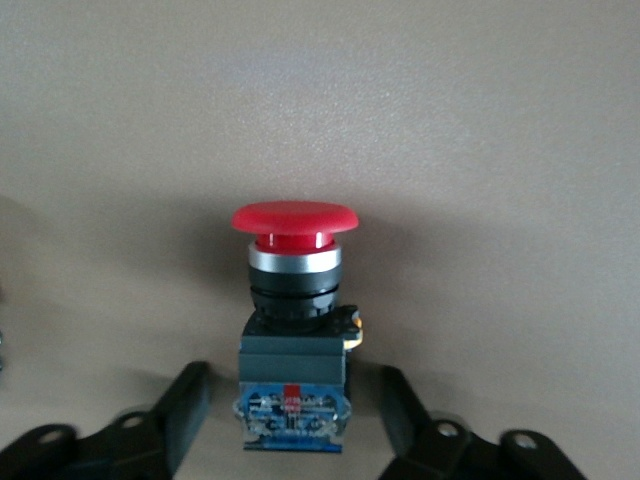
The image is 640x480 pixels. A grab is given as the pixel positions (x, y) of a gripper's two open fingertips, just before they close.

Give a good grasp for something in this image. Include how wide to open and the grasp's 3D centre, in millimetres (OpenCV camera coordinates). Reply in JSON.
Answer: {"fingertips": [[222, 313], [391, 317]], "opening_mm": 60, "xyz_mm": [-6, 26, 136]}

